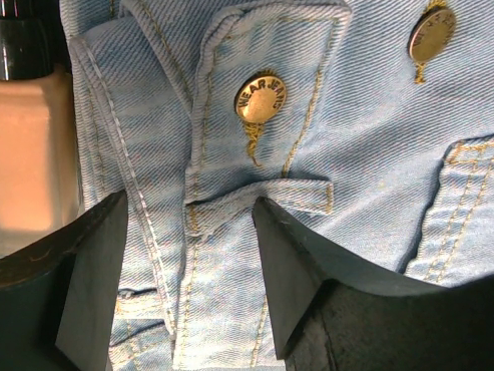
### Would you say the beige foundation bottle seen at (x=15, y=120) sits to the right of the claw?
Nope

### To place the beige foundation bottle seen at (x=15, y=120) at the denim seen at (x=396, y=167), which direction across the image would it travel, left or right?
right

